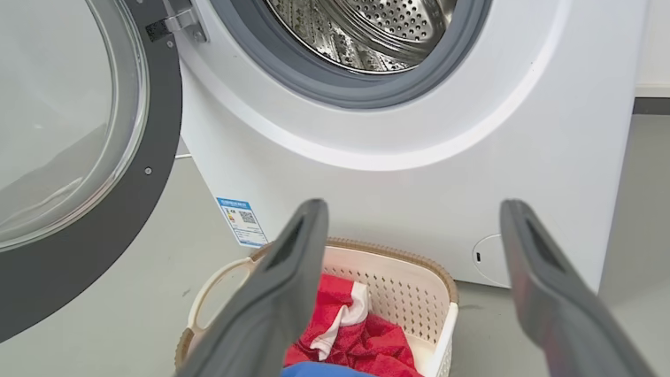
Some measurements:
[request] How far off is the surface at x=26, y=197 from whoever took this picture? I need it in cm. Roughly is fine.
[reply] 51cm
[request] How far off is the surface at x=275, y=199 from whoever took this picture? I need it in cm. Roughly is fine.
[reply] 71cm
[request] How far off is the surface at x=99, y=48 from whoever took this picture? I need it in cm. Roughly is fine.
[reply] 52cm
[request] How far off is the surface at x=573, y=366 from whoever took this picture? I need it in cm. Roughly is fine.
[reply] 7cm
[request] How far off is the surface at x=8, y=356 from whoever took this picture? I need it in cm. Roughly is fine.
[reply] 83cm
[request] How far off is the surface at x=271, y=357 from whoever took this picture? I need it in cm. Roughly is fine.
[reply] 8cm
